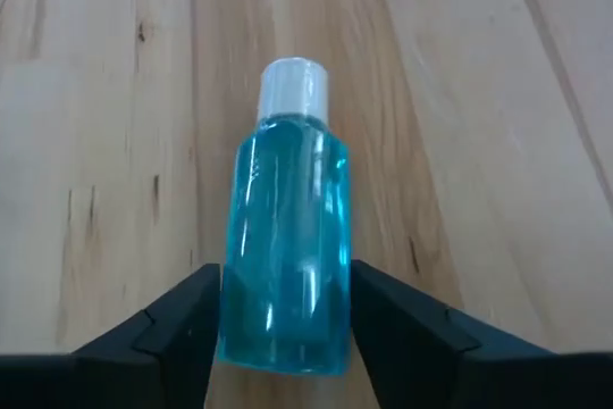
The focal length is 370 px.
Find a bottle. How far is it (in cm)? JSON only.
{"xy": [284, 267], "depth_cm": 8.9}
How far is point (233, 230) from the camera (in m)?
0.099
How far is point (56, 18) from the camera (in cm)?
16.7
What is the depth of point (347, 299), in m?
0.094
